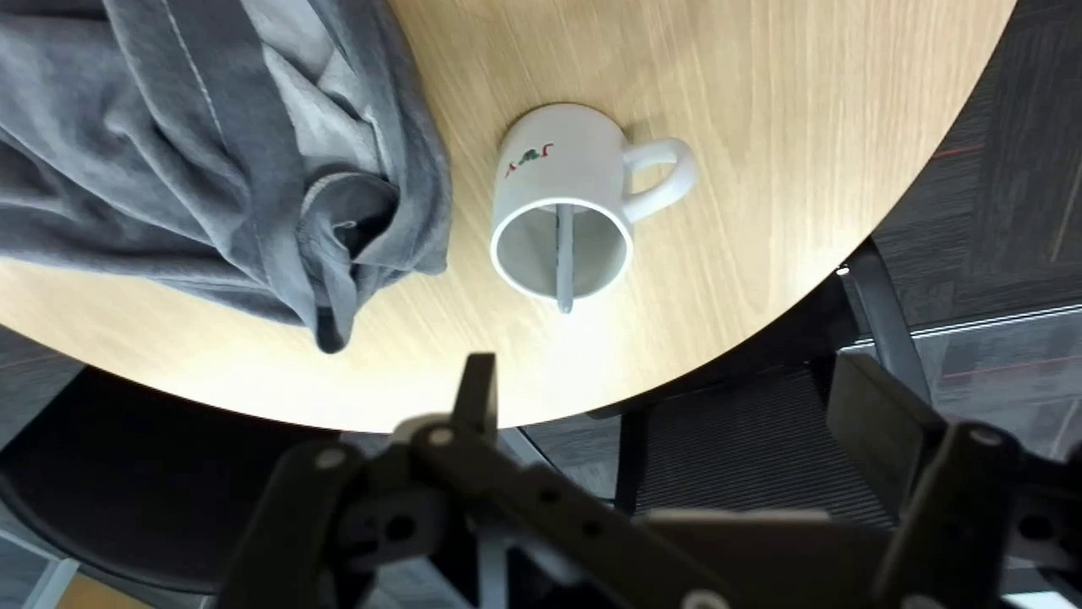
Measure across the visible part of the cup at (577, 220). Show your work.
Physical span ≈ 12.7 cm
Endpoints: (549, 298), (613, 122)
Span in the image = √((613 - 549)² + (298 - 122)²) = 187 px
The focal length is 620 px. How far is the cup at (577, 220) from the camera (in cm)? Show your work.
Distance = focal length · physical span / span in the image = 620 · 12.7 / 187 = 42.1 cm
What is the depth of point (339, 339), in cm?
49.3
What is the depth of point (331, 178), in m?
0.438
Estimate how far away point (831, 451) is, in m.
0.902
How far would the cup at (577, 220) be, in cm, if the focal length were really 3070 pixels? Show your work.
Distance = focal length · physical span / span in the image = 3070 · 12.7 / 187 = 208.5 cm
